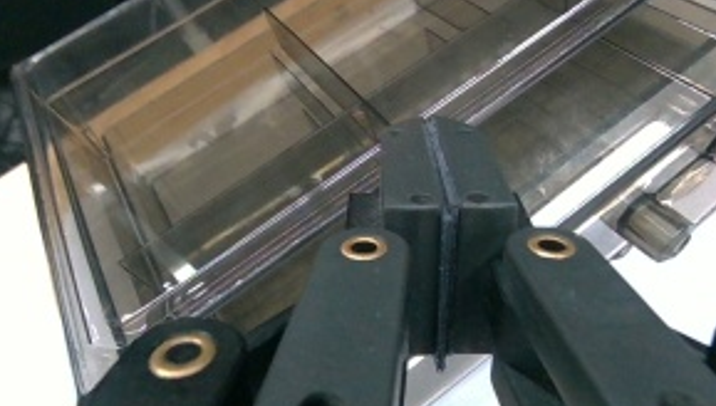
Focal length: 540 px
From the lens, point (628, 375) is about 2.1 inches away.
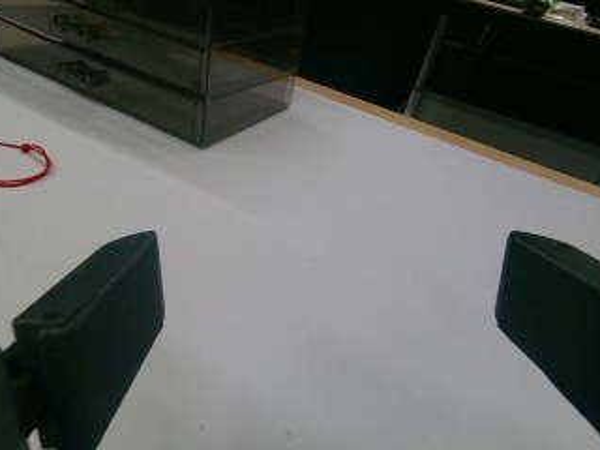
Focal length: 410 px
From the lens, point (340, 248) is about 9.1 inches away.
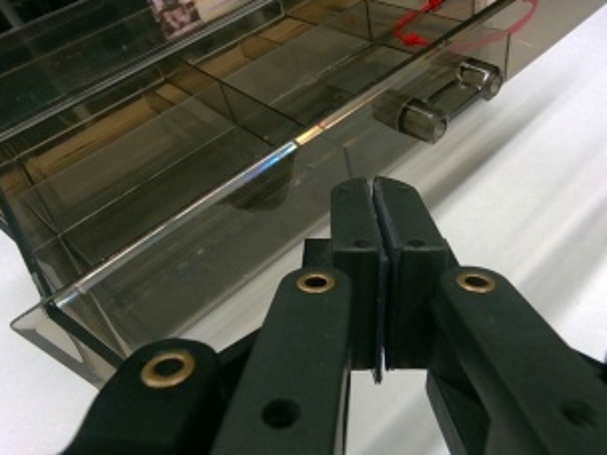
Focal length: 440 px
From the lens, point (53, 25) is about 9.0 inches away.
